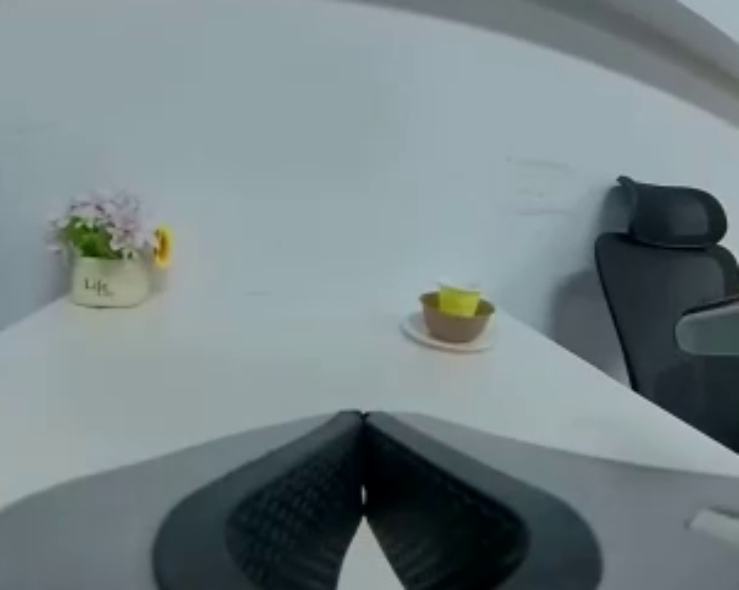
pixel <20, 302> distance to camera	22.7 inches.
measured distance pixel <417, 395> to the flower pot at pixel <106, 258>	19.1 inches.
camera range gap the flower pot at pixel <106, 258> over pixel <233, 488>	16.5 inches.
